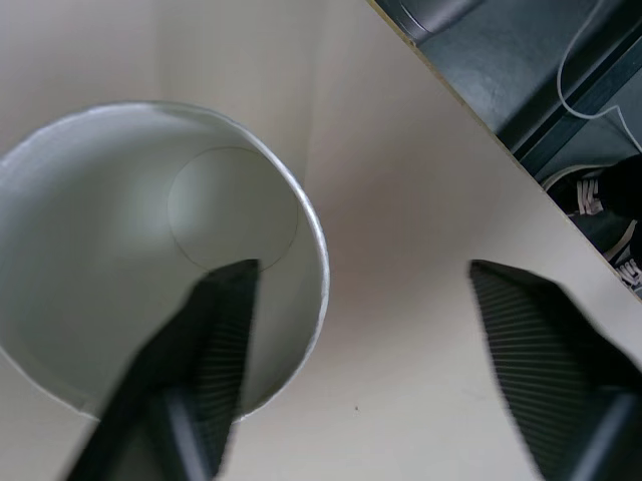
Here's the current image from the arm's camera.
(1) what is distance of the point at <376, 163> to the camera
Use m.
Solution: The image puts the point at <376, 163> at a depth of 0.169 m.
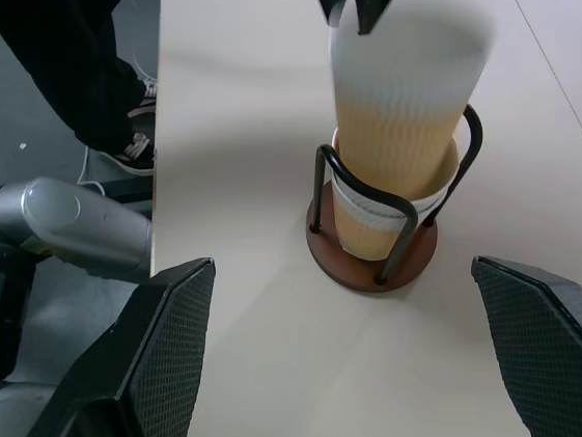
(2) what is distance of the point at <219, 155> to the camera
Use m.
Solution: The image puts the point at <219, 155> at a depth of 0.365 m.
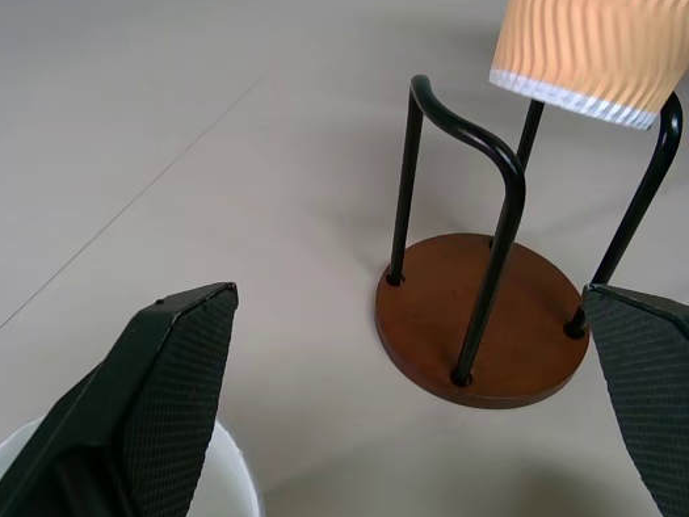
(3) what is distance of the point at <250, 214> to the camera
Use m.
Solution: The image puts the point at <250, 214> at a depth of 0.318 m.
